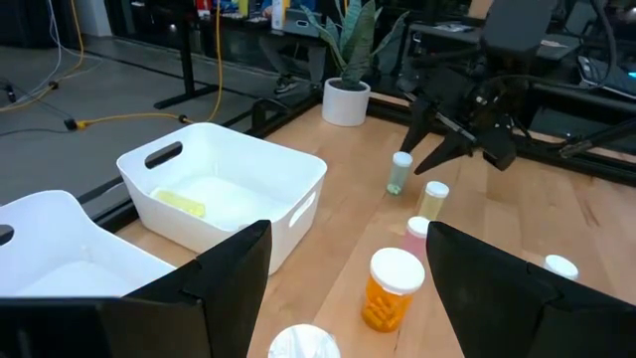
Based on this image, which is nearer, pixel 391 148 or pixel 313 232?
pixel 313 232

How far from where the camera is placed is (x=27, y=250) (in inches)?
10.73

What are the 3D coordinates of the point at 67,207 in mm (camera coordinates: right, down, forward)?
(-223, 22, 279)

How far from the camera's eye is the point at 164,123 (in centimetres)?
250.0

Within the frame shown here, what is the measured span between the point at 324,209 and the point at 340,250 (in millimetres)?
75

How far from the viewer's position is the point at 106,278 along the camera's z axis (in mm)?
297

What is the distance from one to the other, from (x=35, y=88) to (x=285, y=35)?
243.4 cm

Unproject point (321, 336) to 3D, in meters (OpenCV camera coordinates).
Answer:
(0.000, 0.099, 0.206)

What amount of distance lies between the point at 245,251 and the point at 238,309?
0.014 meters

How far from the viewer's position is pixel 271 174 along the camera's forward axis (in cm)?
41.1

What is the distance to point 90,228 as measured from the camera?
0.927ft

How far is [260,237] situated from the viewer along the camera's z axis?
0.092 m

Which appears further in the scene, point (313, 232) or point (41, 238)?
point (313, 232)

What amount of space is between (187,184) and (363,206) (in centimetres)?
23.6

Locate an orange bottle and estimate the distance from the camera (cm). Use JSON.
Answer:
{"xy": [392, 288], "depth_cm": 25.1}

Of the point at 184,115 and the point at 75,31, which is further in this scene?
the point at 75,31

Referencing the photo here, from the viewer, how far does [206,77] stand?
133.97 inches

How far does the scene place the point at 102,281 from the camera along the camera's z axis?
294 millimetres
